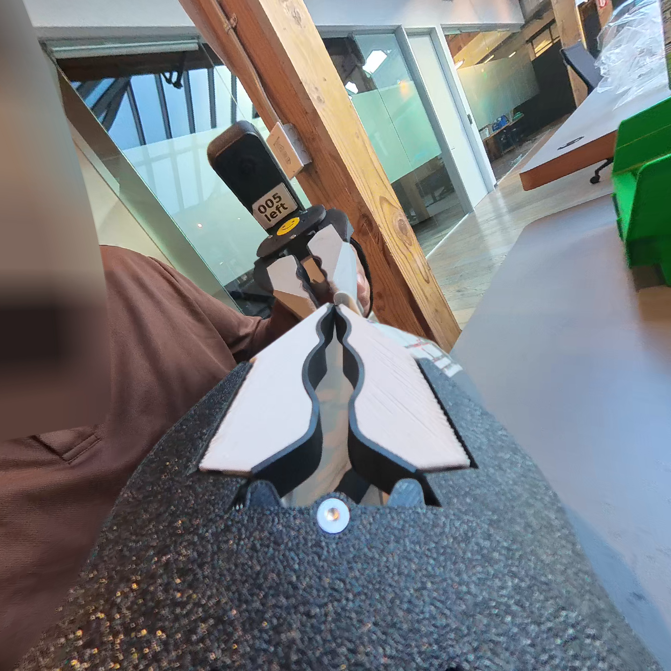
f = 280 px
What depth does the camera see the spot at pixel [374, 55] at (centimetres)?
That's 321.6 centimetres.
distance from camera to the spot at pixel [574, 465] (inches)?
I'd estimate 6.2 inches.
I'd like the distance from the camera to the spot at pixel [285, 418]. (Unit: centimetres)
The camera is 7.5 centimetres from the spot at pixel [285, 418].
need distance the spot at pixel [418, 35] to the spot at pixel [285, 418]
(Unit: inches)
approx 218.9 inches
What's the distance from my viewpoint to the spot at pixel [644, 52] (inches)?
18.0 inches.
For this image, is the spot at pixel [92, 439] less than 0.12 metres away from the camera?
nope
